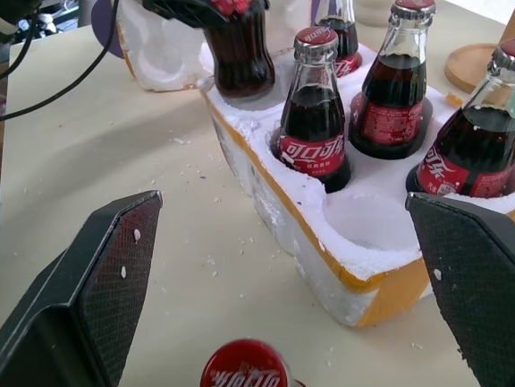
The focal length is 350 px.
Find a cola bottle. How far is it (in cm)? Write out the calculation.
Location: (386, 116)
Opposite edges: (368, 72), (425, 80)
Size in the image = sqrt((425 - 368)^2 + (80 - 72)^2) = 58 px
Real size ≈ 4.2 cm
Depth = focal length * real size / size in the image = 350 * 4.2 / 58 = 25.3 cm
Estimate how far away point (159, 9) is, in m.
0.28
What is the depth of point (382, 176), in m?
0.28
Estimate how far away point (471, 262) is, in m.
0.07
